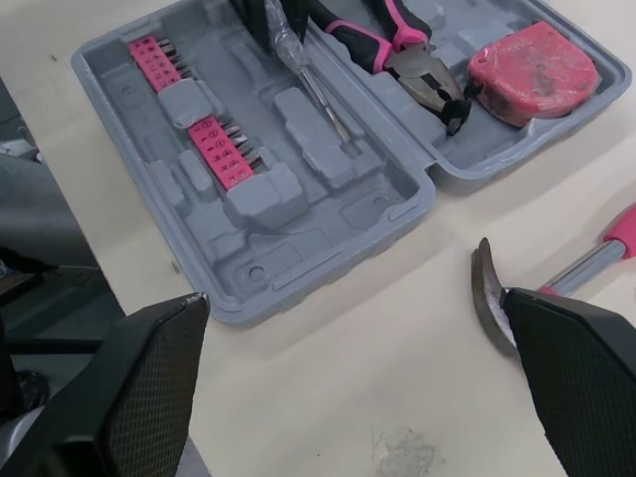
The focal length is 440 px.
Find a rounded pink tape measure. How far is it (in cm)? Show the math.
Location: (531, 71)
Edge pixels: (482, 104), (583, 50)
Size in the image = √((583 − 482)² + (104 − 50)²) = 115 px
True size ≈ 6.0 cm
Distance from the camera = focal length × true size / size in the image = 440 × 6.0 / 115 = 23.0 cm
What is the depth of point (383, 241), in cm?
20.0
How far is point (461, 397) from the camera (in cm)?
18.7
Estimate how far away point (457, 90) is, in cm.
22.7
